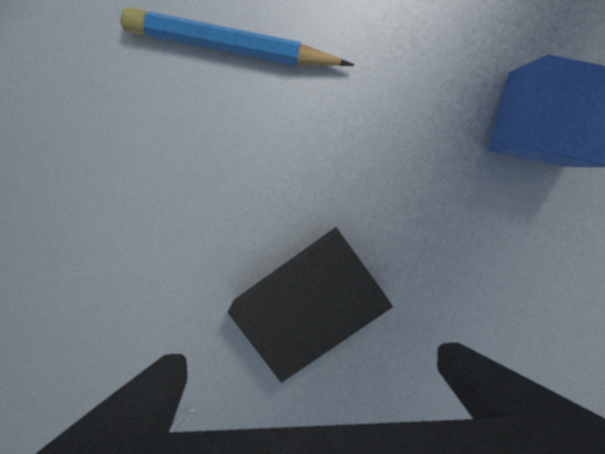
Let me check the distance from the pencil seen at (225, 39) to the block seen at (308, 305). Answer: Approx. 5 inches.
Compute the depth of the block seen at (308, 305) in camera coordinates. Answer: Approx. 8 inches.
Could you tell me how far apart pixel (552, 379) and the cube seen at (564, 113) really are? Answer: Approx. 5 inches.
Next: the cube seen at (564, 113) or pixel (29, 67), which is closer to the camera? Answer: The cube seen at (564, 113).
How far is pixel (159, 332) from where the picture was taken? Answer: Approx. 9 inches.
